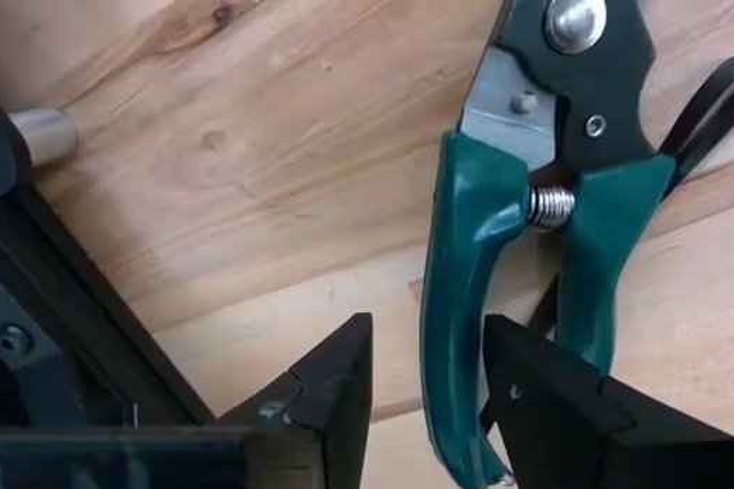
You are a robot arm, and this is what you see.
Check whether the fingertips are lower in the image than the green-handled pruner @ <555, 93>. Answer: Yep
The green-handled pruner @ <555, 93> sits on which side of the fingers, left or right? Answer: Right
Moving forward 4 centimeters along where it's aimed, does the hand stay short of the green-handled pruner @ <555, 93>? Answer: Nope
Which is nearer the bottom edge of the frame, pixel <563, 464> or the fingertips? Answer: Pixel <563, 464>
